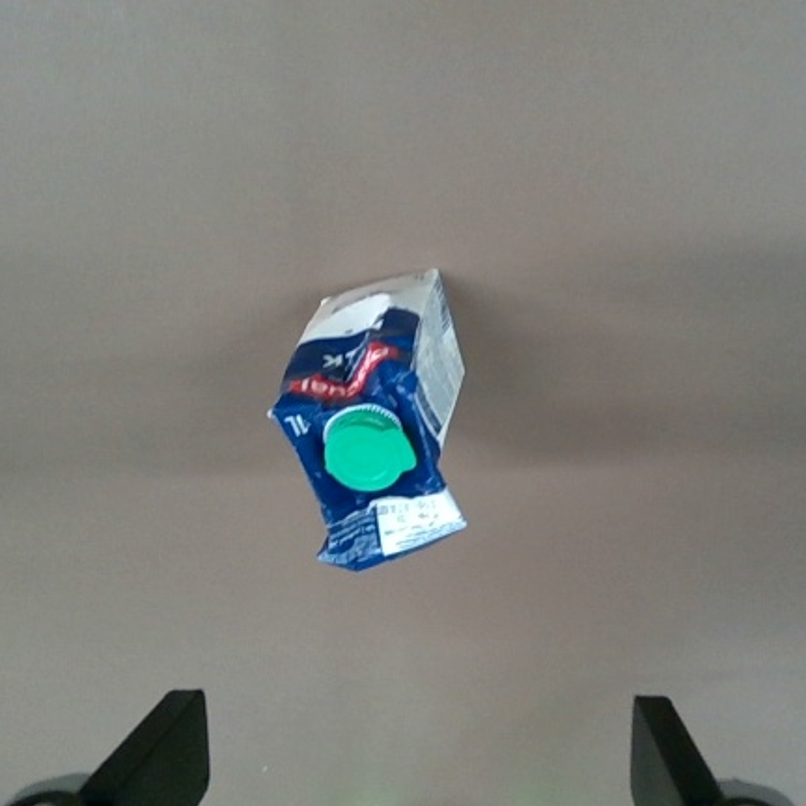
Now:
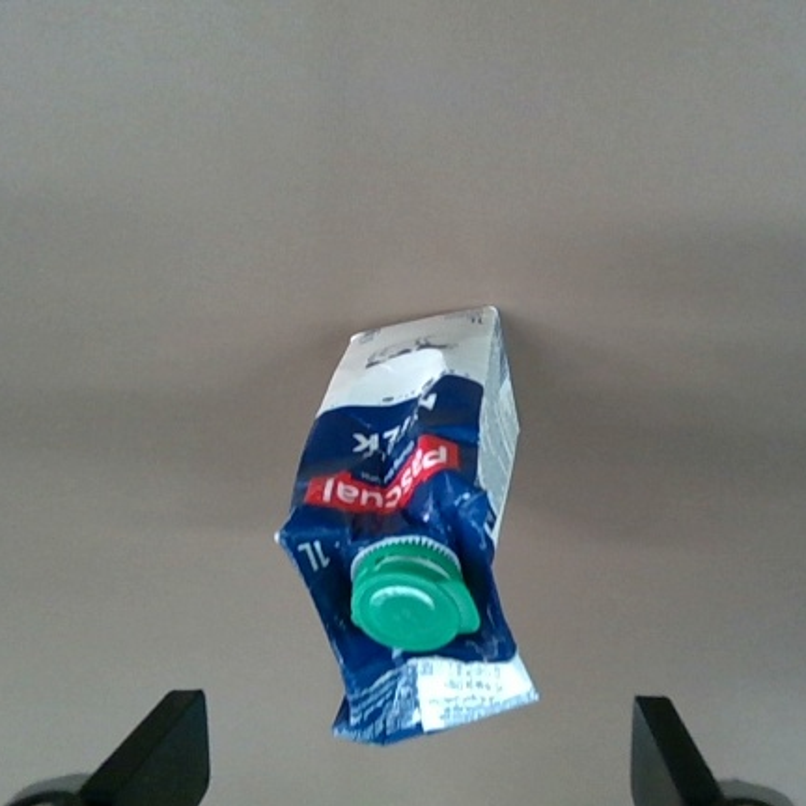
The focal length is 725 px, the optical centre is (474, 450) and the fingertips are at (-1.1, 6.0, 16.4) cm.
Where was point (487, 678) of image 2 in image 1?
[427, 509]
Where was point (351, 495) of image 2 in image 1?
[322, 388]
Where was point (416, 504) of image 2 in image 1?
[368, 387]
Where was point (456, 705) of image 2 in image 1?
[407, 533]
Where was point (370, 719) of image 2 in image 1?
[344, 546]
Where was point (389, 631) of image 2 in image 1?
[353, 476]
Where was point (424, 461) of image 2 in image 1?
[372, 357]
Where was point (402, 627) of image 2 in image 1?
[362, 472]
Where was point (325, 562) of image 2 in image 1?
[305, 430]
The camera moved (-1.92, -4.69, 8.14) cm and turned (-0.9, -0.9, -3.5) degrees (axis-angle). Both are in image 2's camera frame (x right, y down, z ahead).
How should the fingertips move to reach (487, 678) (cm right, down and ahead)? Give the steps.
Match in image 1: (427, 509)
Lens distortion: small
Without the rotation = (427, 509) rotated by (0.9, 0.9, 3.5) degrees = (435, 495)
Shift in y = 495 − 678 = -183 px
Pixels from centre = 495 − 450 = 45 px
Depth = (focal length × move down − pixels from centre × move ahead) / shift = (725 × (-4.69) − 45 × 8.14) / (-183) = (-3400.25 − 366.3) / (-183) = -3766.55 / (-183) = 20.6 cm
Right of the camera = (x − centre x) × depth / focal length = (487 − 474) × 20.6 / 725 = 0.4 cm
Down from the camera = (y − centre y) × depth / focal length = (678 − 450) × 20.6 / 725 = 6.5 cm
From the fingertips = (right, down, depth) − fingertips = (0.4, 6.5, 20.6) − (-1.1, 6.0, 16.4) = (1.5, 0.5, 4.2) cm
Is that point where the fingertips would close? no
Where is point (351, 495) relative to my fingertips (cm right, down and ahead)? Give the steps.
Match in image 1: (322, 388)
Lens distortion: small
Without the rotation = (322, 388) rotated by (0.9, 0.9, 3.5) degrees = (338, 368)
Shift in y = 368 − 495 = -127 px
Pixels from centre = 368 − 450 = -82 px
Depth = (focal length × move down − pixels from centre × move ahead) / shift = (725 × (-4.69) − (-82) × 8.14) / (-127) = (-3400.25 − (-667.48)) / (-127) = -2732.77 / (-127) = 21.5 cm
Right of the camera = (x − centre x) × depth / focal length = (351 − 474) × 21.5 / 725 = -3.6 cm
Down from the camera = (y − centre y) × depth / focal length = (495 − 450) × 21.5 / 725 = 1.3 cm
From the fingertips = (right, down, depth) − fingertips = (-3.6, 1.3, 21.5) − (-1.1, 6.0, 16.4) = (-2.5, -4.7, 5.1) cm
Is that point where the fingertips would close? no
